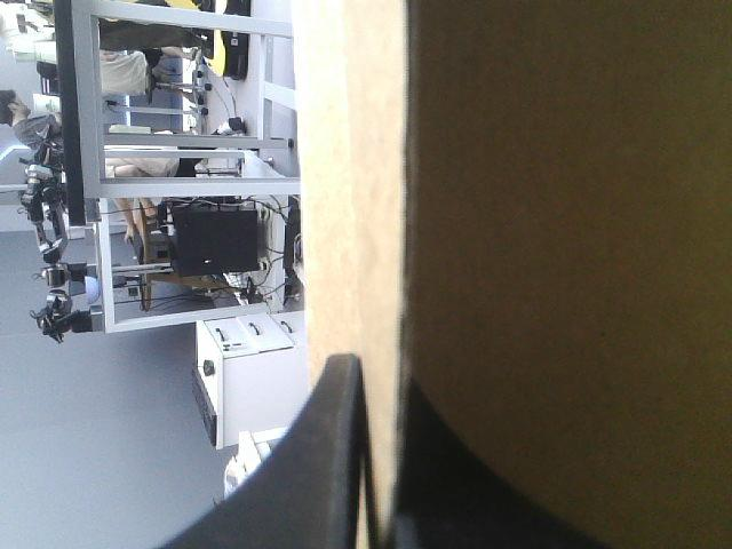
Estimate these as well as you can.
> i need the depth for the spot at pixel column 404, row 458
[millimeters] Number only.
78
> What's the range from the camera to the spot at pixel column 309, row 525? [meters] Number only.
0.062
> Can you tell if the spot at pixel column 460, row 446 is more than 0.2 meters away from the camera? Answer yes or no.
no
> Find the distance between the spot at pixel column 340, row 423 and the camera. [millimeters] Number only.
88
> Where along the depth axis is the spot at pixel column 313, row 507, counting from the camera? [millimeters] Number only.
66
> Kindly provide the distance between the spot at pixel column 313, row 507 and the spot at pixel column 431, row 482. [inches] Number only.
0.6
